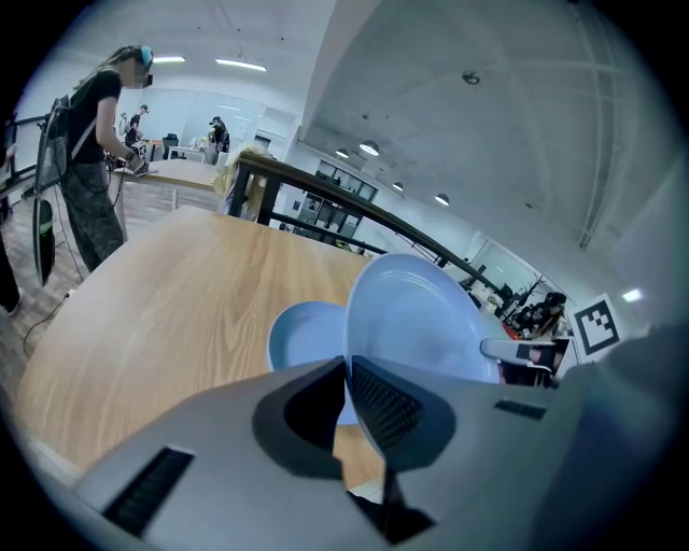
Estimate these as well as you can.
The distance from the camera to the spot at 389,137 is 151 in.
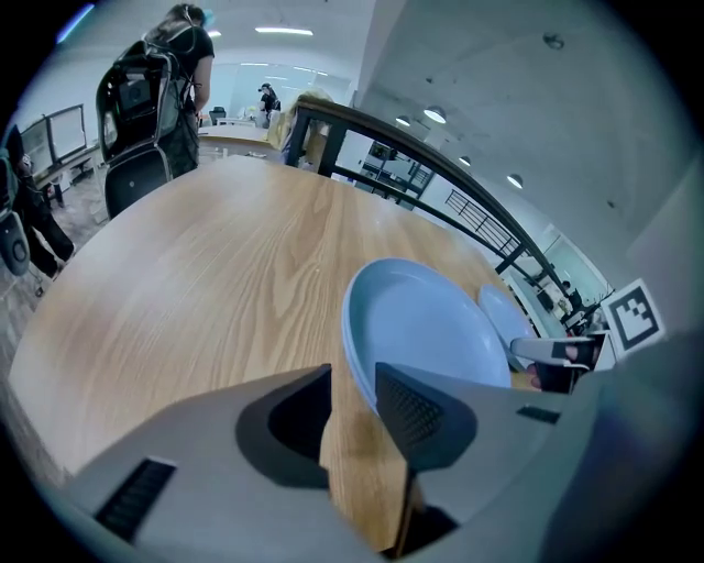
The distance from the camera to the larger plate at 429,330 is 7 in.
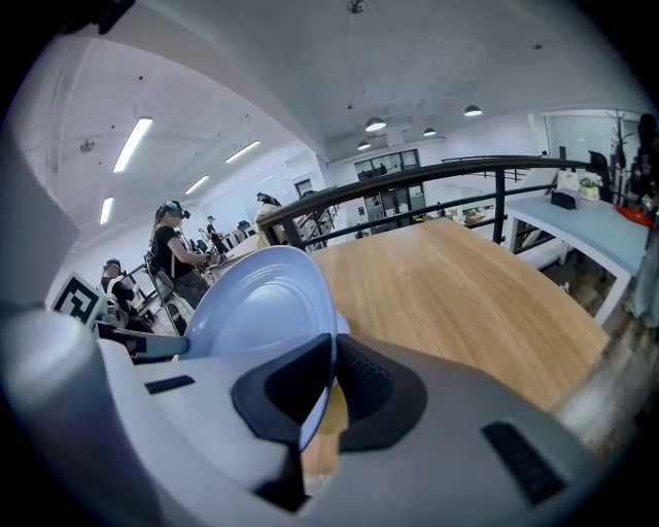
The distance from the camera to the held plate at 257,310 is 7 in.
